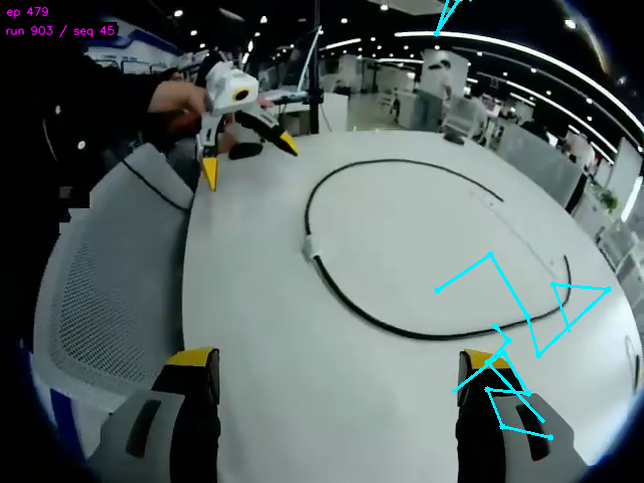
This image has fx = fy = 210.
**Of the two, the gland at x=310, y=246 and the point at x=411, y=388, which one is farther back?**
Between the gland at x=310, y=246 and the point at x=411, y=388, the greater distance from the camera belongs to the gland at x=310, y=246.

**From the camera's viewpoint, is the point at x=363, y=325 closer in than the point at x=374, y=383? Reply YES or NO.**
NO

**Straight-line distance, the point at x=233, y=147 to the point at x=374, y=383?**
From the point at x=233, y=147 to the point at x=374, y=383 it is 60.3cm.

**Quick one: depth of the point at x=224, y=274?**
From the lens, the point at x=224, y=274 is about 23.4cm away.

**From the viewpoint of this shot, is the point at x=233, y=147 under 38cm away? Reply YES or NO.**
NO

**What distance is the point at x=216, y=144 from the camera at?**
The point at x=216, y=144 sits 25.9cm from the camera.

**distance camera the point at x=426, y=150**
From where the picture was taken, the point at x=426, y=150 is about 50.3cm away.

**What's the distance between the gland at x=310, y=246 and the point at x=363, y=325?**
The real-world distance between the gland at x=310, y=246 and the point at x=363, y=325 is approximately 11.4cm.

